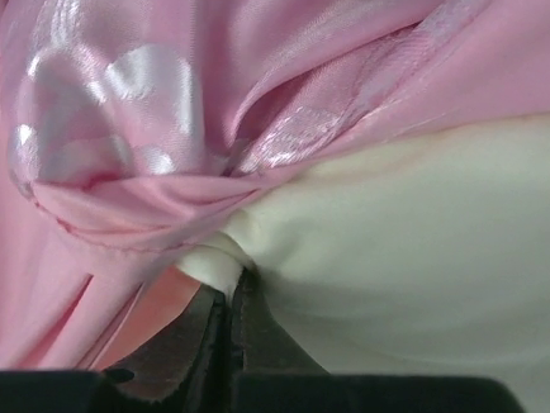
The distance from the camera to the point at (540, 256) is 6 inches.
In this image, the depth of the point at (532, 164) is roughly 6 inches.
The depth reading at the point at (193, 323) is 4 inches.
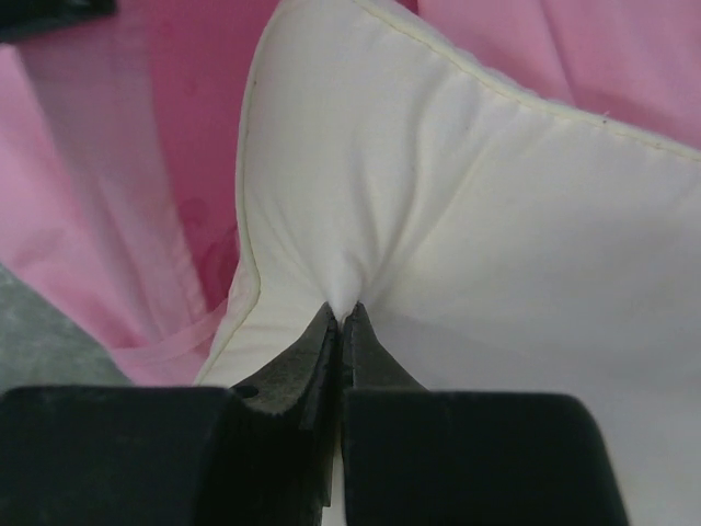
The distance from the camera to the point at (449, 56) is 7 inches.
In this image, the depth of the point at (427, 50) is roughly 6 inches.
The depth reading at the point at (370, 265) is 6 inches.
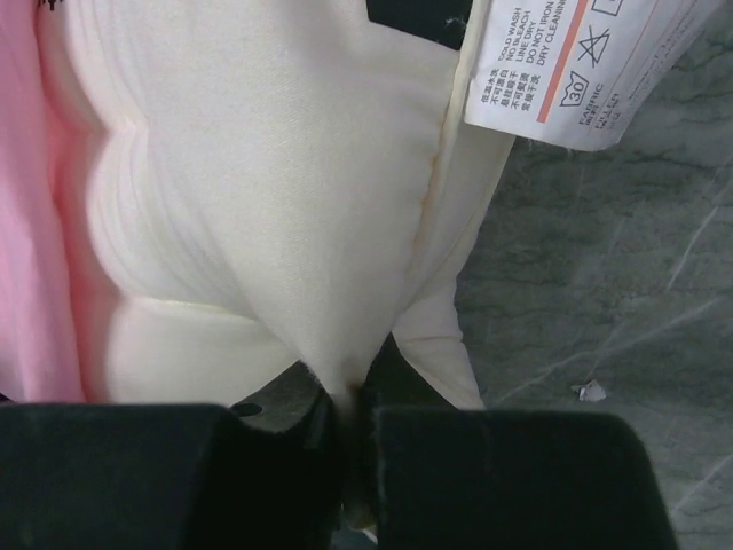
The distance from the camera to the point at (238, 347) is 6 inches.
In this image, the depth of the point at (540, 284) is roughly 7 inches.
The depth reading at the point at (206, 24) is 4 inches.
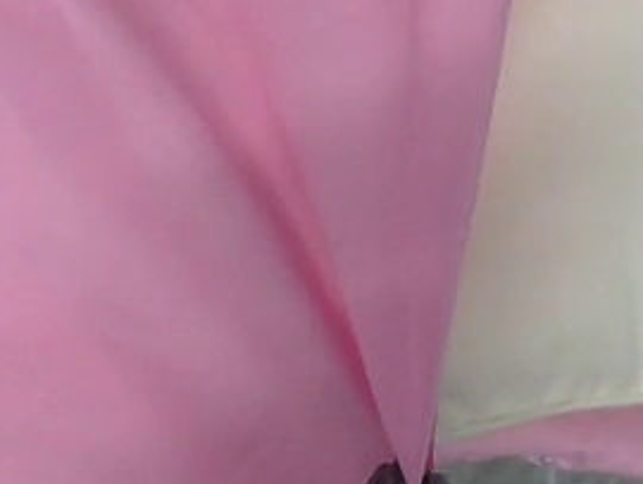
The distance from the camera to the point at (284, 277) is 8 inches.
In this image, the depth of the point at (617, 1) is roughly 9 inches.
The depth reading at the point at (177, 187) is 8 inches.
